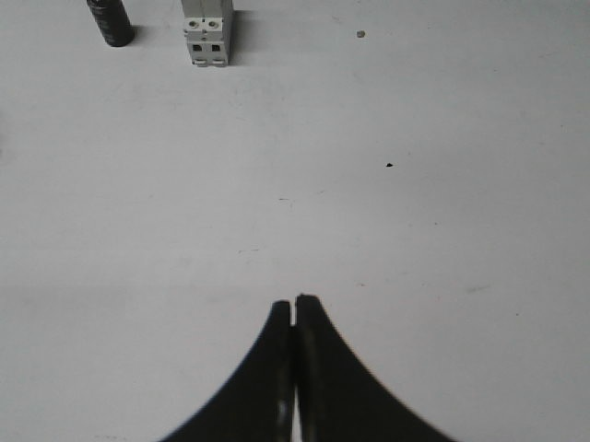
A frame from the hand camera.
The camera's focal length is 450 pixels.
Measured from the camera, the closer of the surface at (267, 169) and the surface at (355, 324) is the surface at (355, 324).
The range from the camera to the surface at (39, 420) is 12 inches.
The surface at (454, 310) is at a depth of 13 inches.
